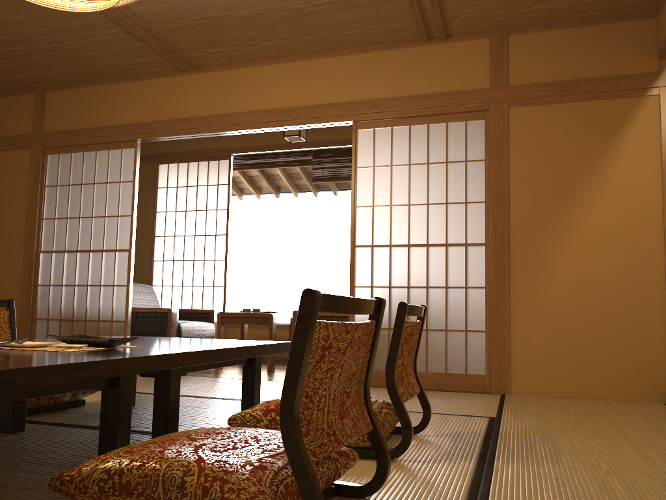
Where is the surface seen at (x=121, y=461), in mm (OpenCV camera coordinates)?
(-489, 462, 1336)

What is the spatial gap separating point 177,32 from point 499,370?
3.27 m

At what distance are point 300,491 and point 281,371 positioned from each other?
3922 millimetres

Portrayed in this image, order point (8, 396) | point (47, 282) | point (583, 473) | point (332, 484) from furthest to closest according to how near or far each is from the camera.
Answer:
point (47, 282) → point (583, 473) → point (332, 484) → point (8, 396)

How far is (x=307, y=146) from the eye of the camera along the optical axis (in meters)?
6.21

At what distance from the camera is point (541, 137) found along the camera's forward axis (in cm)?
388

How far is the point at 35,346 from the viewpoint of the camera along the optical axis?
78.8 inches

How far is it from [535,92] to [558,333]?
1.61 metres

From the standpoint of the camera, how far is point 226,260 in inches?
252

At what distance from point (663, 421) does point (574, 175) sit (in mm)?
1641

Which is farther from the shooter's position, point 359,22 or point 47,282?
point 47,282

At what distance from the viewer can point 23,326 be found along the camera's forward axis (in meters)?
5.04

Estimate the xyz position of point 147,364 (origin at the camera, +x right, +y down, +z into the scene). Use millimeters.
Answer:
(-571, 319, 1780)

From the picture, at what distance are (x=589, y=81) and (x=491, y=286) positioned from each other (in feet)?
4.90

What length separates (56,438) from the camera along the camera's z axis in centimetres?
221

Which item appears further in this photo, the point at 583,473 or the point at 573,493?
the point at 583,473

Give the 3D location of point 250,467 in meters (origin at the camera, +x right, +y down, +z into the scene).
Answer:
(-0.19, 0.47, 1.31)

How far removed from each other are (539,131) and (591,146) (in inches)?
13.5

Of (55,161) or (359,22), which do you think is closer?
(359,22)

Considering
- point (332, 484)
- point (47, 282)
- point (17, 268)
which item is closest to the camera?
point (332, 484)

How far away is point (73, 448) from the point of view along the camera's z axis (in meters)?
2.05

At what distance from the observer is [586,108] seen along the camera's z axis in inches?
150

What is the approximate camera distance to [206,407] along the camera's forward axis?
9.84 ft
